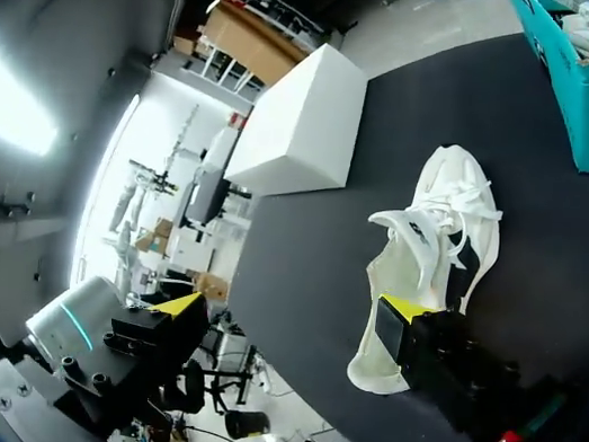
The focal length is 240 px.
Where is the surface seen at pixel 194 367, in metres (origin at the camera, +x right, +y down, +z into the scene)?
(-0.928, 1.368, 1.779)

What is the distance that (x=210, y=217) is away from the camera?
1468mm

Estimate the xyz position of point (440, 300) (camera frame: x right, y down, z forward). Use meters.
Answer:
(0.120, 0.066, 0.162)

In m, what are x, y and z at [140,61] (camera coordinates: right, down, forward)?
(-3.127, -3.195, 3.244)

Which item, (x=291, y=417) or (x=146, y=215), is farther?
(x=146, y=215)

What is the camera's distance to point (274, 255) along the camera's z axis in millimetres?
589

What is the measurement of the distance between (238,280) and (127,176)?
1.18 metres

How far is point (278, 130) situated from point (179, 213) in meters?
2.85

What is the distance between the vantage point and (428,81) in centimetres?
33.9

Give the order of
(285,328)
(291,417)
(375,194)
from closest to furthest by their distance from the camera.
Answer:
1. (375,194)
2. (285,328)
3. (291,417)

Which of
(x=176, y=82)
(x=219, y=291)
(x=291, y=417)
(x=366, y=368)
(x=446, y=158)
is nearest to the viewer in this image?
(x=366, y=368)

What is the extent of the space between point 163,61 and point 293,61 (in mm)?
3063

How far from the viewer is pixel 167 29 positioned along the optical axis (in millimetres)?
2870

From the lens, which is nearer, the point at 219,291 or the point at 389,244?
the point at 389,244

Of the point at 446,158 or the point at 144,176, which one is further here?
the point at 144,176

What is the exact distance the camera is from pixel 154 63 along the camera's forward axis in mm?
3516

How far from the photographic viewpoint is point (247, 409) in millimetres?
1618

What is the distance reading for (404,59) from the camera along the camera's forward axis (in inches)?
60.20

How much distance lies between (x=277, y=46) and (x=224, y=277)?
10.564 ft

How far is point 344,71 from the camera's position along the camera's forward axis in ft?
1.46

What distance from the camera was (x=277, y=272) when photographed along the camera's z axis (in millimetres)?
547

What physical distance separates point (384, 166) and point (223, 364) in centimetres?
192.2

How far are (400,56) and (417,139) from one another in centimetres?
194.8
